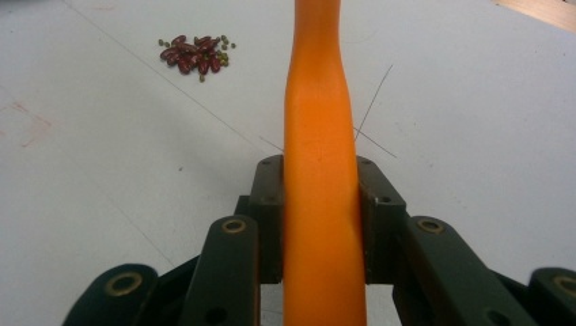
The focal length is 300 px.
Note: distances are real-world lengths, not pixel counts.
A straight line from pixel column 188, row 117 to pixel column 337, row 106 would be 6.2 inches long.
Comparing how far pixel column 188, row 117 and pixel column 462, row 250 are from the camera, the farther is pixel column 188, row 117.
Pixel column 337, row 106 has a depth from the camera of 3.9 inches.
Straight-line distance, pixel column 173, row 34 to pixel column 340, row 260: 10.5 inches.
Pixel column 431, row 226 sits 2.8 inches from the camera.
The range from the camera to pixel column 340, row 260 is 3.1 inches.
